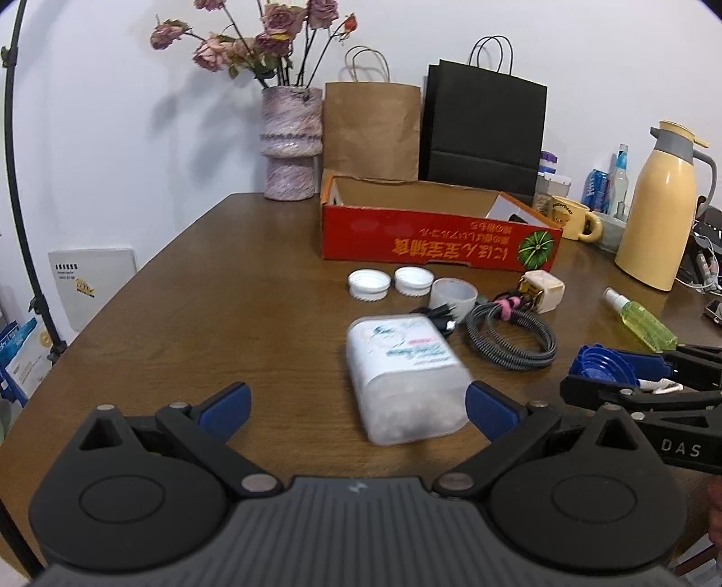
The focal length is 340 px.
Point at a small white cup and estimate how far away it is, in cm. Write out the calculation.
Location: (453, 294)
Endpoints: (431, 286), (473, 308)
Apparent size = √((473 − 431)² + (308 − 286)²) = 47 px
Physical size ≈ 4.6 cm
Depth = focal length × physical size / apparent size = 340 × 4.6 / 47 = 33.3 cm
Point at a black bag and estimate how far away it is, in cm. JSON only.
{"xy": [483, 131], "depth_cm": 60.3}
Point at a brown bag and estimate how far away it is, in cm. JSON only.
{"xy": [372, 131], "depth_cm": 64.8}
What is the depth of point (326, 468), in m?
0.174
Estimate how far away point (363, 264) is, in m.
0.413
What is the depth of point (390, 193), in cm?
59.9
